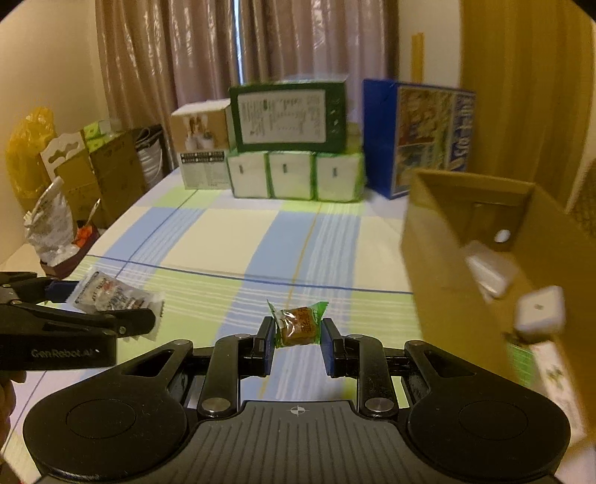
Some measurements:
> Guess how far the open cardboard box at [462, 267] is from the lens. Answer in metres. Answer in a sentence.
From where the picture was taken, the open cardboard box at [462, 267] is about 0.184 m away.
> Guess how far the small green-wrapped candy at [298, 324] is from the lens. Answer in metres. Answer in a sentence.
From where the picture was taken, the small green-wrapped candy at [298, 324] is about 0.147 m away.
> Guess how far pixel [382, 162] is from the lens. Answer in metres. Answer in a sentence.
From where the picture was taken, pixel [382, 162] is about 0.494 m away.
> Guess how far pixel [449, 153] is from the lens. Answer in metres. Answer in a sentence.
From where the picture was taken, pixel [449, 153] is about 0.525 m away.
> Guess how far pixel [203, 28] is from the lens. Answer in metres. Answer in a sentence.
From where the picture was taken, pixel [203, 28] is about 1.077 m away.
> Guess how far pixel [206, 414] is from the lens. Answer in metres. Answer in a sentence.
From where the picture was taken, pixel [206, 414] is about 0.054 m away.
